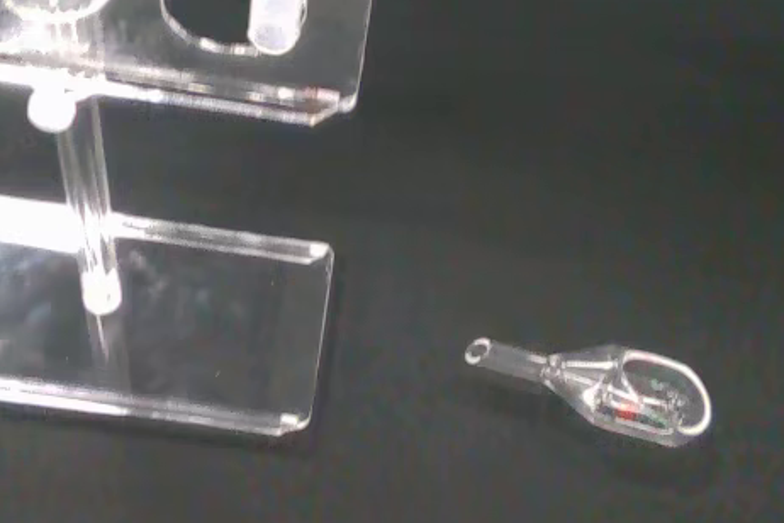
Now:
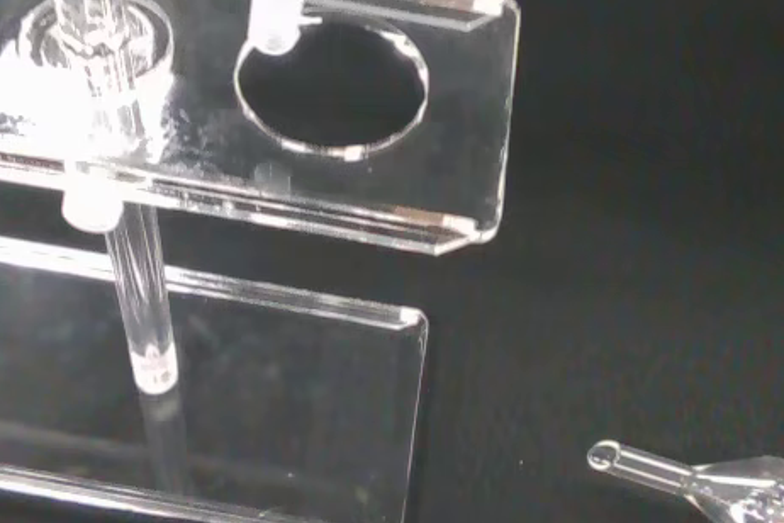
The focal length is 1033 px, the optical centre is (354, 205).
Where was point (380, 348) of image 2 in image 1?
[294, 277]
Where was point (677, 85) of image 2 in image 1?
[548, 71]
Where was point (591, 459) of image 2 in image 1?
[467, 355]
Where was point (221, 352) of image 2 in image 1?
[159, 281]
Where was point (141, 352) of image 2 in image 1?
[90, 269]
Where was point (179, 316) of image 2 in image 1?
[122, 252]
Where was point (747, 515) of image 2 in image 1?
[595, 395]
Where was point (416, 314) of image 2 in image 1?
[323, 249]
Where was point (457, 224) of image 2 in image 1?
[327, 97]
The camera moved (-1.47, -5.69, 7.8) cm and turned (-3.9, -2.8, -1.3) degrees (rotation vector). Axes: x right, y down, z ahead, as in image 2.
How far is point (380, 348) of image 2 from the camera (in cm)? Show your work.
Match in image 1: (294, 277)
Lens distortion: small
Without the rotation = (294, 277) rotated by (3.9, 2.8, 1.3) degrees = (344, 206)
Disparity in y = 206 - 348 = -142 px
Pixels from centre = 206 - 205 = 1 px
Depth = (focal length × move down - pixels from centre × move ahead) / disparity = (1033 × (-5.69) - 1 × 7.8) / (-142) = (-5877.77 - 7.8) / (-142) = -5885.57 / (-142) = 41.4 cm
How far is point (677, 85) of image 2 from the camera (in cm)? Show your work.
Match in image 1: (548, 71)
Lens distortion: small
Without the rotation = (548, 71) rotated by (3.9, 2.8, 1.3) degrees = (607, 2)
Disparity in y = 2 - 85 = -83 px
Pixels from centre = 2 - 205 = -203 px
Depth = (focal length × move down - pixels from centre × move ahead) / disparity = (1033 × (-5.69) - (-203) × 7.8) / (-83) = (-5877.77 - (-1583.4)) / (-83) = -4294.37 / (-83) = 51.7 cm
